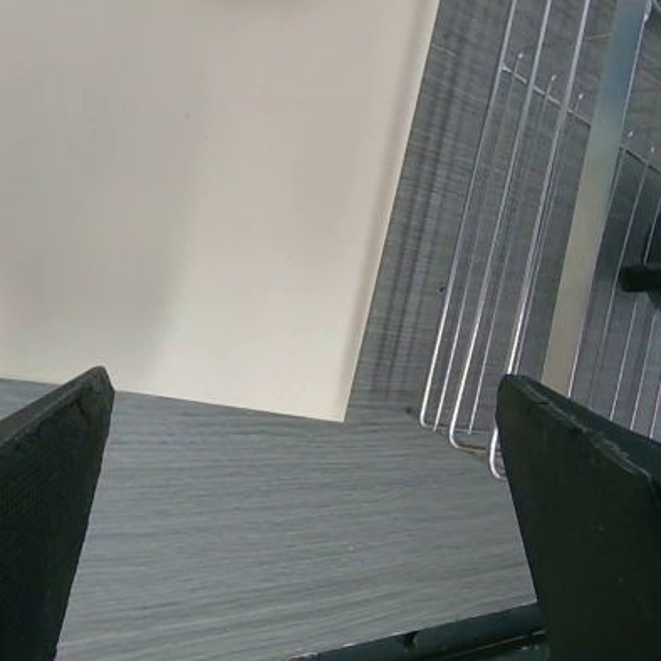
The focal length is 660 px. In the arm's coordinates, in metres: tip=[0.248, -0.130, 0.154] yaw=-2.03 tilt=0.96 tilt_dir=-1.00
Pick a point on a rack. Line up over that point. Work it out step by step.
Rack: pixel (616, 119)
Going straight down, the gripper lands at: (107, 322)
Offset right in the picture ≈ 0.170 m
Offset up in the picture ≈ 0.081 m
Picture right, in the arm's axes = (cos(yaw), sin(yaw)) = (cos(-2.03), sin(-2.03)) = (-0.443, -0.896)
Picture up, in the arm's axes = (-sin(yaw), cos(yaw)) = (0.896, -0.443)
Move = offset right · picture right + offset up · picture up = 0.170 · (-0.443, -0.896) + 0.081 · (0.896, -0.443) = (-0.003, -0.188) m
Goal = tip + move = (0.248, -0.130) + (-0.003, -0.188) = (0.245, -0.318) m
Length of the move = √((-0.003)² + (-0.188)²) = 0.188 m
Lined up already (within 0.02 m)? 0.188 ≥ 0.02, so no
